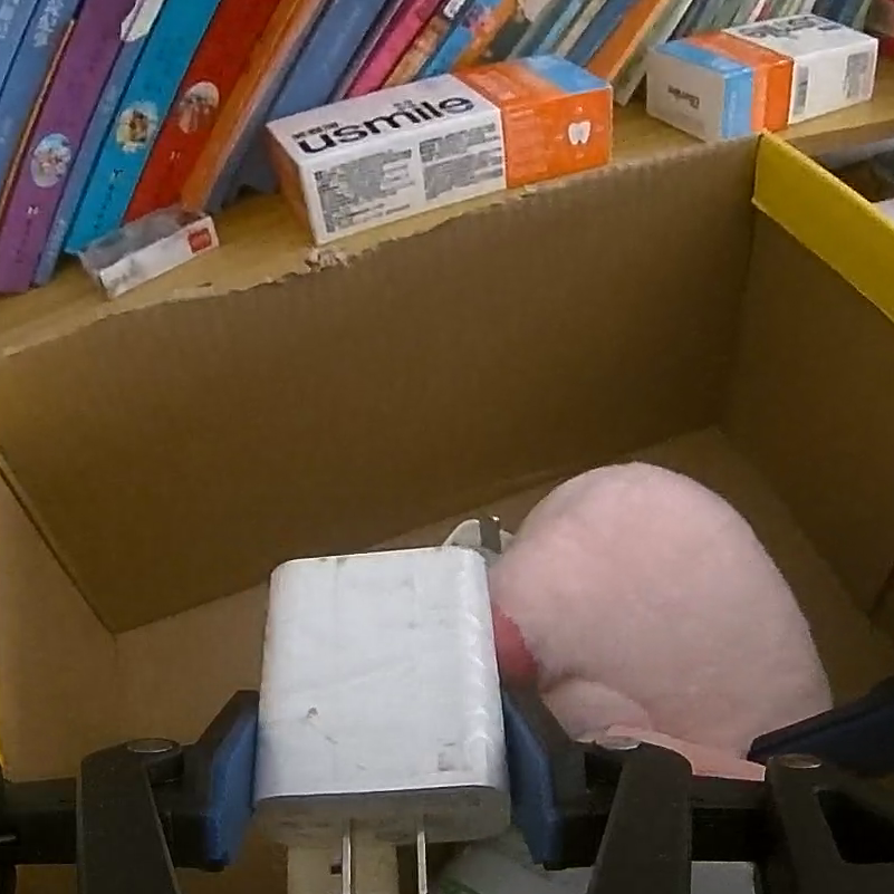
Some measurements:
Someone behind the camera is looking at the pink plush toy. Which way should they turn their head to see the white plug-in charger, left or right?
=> left
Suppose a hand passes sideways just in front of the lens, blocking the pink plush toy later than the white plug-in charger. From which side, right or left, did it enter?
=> left
